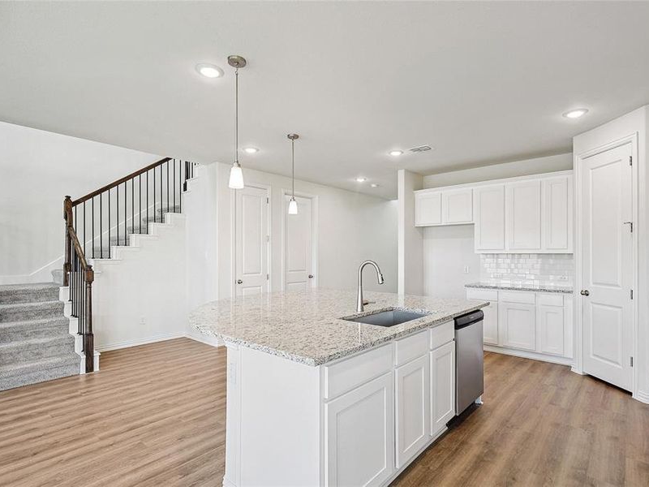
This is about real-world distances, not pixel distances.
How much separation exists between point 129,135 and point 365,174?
335cm

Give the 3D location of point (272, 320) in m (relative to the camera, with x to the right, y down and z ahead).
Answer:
(-0.32, 0.48, 2.22)

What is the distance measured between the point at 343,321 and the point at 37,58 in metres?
2.58

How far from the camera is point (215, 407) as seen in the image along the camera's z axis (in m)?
3.03

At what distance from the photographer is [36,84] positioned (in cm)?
269

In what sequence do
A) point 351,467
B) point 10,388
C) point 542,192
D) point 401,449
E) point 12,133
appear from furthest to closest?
point 12,133 > point 542,192 > point 10,388 > point 401,449 > point 351,467

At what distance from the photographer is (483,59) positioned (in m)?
2.26

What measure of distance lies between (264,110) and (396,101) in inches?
46.2

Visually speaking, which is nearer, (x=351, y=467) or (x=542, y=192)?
(x=351, y=467)

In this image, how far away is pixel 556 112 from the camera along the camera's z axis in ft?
10.2

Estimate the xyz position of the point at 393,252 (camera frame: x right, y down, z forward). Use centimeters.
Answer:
(166, 20, 837)

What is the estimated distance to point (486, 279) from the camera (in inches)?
198

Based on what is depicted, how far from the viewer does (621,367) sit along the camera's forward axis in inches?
125

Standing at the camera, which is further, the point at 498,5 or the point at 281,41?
the point at 281,41

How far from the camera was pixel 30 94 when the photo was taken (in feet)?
9.34

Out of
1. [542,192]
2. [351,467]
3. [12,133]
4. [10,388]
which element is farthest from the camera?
[12,133]

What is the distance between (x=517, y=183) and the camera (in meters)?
4.47

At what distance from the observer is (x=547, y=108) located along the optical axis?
9.93 ft

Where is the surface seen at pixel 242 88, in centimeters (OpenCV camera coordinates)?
(-63, -120, 274)

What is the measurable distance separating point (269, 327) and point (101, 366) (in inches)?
130

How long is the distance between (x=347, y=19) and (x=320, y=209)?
465cm

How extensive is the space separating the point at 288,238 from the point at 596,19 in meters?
4.77

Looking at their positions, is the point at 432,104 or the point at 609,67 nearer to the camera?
the point at 609,67
